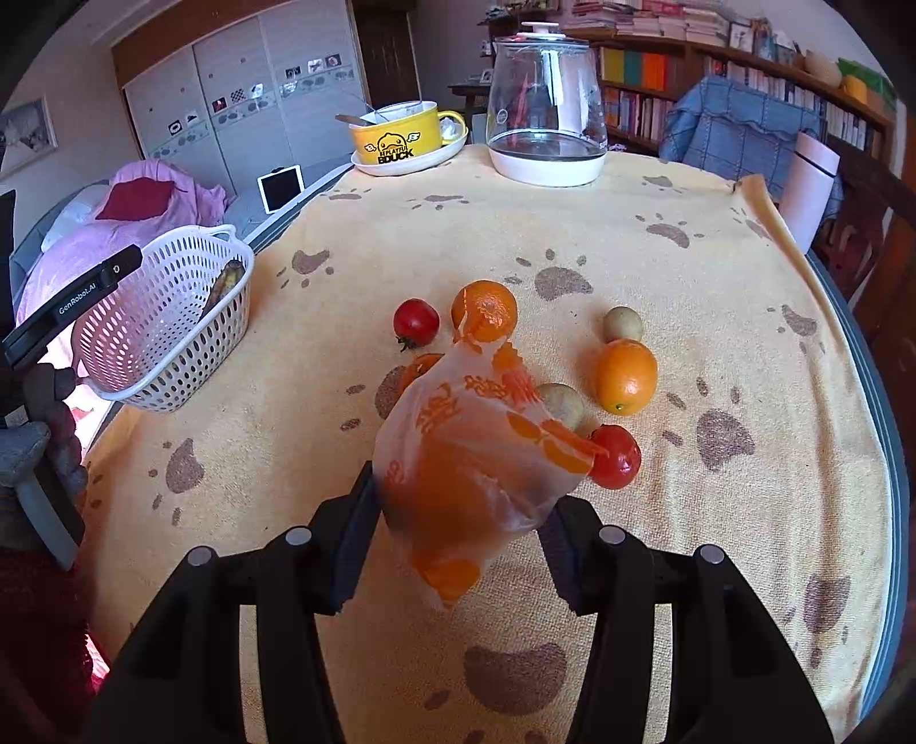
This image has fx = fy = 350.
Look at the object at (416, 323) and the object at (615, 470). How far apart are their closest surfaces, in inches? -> 4.4
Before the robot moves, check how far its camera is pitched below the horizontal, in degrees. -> 51
